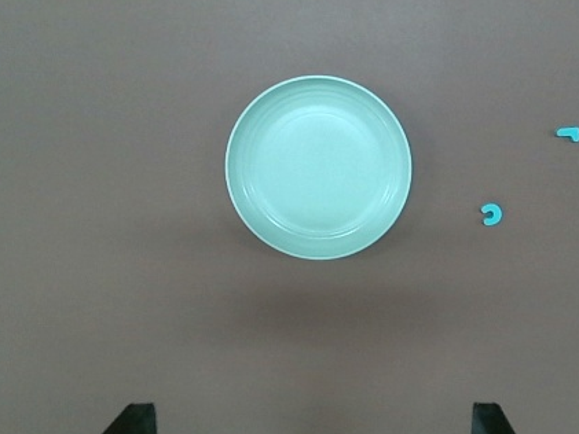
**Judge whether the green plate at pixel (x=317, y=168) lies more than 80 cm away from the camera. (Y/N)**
N

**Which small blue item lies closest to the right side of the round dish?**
the one shaped like a 3

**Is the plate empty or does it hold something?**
empty

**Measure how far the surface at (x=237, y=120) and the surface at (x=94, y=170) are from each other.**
~17.2 cm

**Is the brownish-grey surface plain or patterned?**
plain

